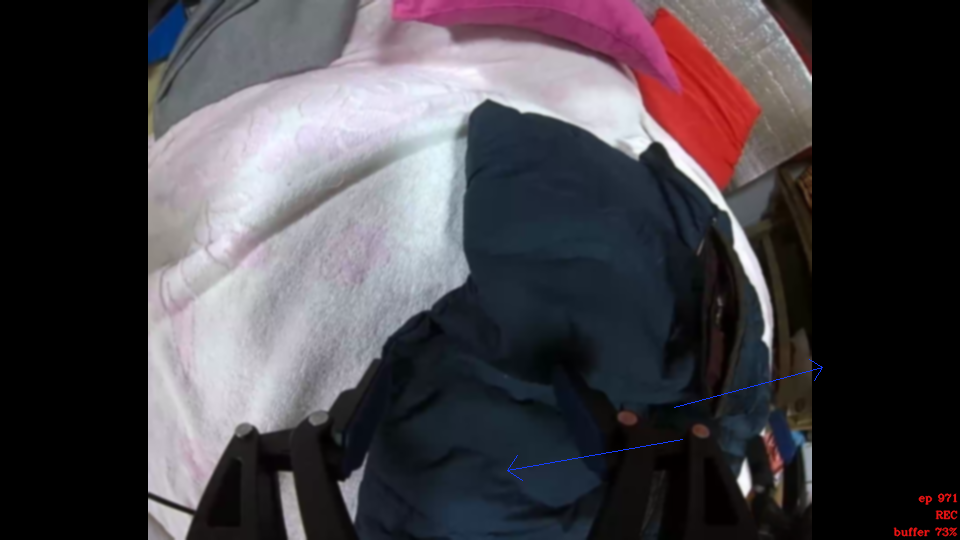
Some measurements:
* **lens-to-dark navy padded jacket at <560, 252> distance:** 141mm
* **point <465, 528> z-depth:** 93mm
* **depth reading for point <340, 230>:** 145mm
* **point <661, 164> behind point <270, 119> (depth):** 89mm
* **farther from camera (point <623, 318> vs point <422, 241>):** Point <422, 241>
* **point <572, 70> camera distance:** 262mm
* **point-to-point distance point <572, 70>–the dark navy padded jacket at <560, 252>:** 277mm
